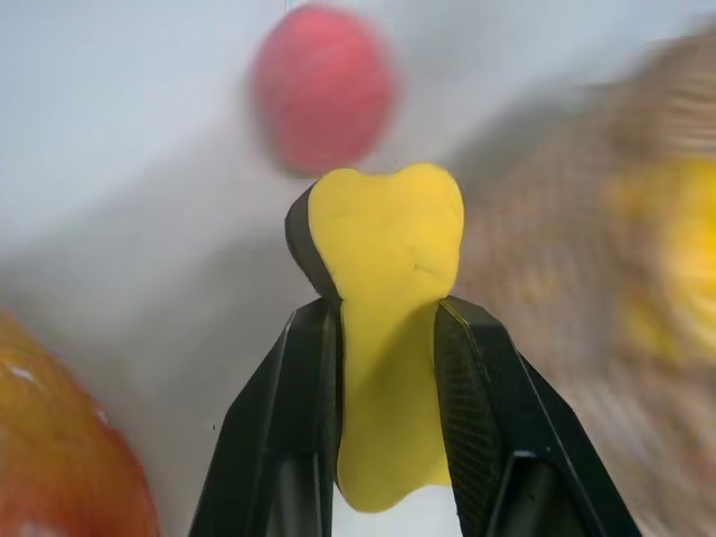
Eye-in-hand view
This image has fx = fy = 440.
Distance from camera to the point at (304, 375): does it exceed 3 centimeters?
[A] Yes
[B] No
[A]
How far off is the point at (349, 191) from whoever took this picture?
[A] 9.3 centimeters
[B] 5.2 centimeters
[A]
Depth of the point at (493, 460) from the viewer?
[A] 2.8 centimeters
[B] 6.2 centimeters
[C] 4.1 centimeters
[D] 1.8 centimeters
[B]
Of the point at (298, 257) and the point at (553, 487), which sits deeper in the scene?
[A] the point at (298, 257)
[B] the point at (553, 487)
[A]
